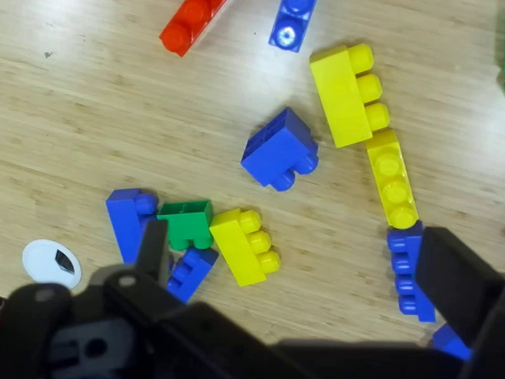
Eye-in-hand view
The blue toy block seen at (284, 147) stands 6.6 centimetres high.
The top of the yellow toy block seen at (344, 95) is 3.4 centimetres above the table.
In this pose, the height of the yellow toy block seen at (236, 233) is 3.0 centimetres.
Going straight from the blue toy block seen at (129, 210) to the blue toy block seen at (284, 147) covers 23.3 centimetres.
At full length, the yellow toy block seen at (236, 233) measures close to 10.2 centimetres.
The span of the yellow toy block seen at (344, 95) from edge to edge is 5.9 centimetres.
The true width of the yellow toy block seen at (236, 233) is 6.4 centimetres.
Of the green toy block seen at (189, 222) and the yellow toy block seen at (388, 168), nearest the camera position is the yellow toy block.
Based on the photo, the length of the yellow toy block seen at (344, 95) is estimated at 9.9 centimetres.
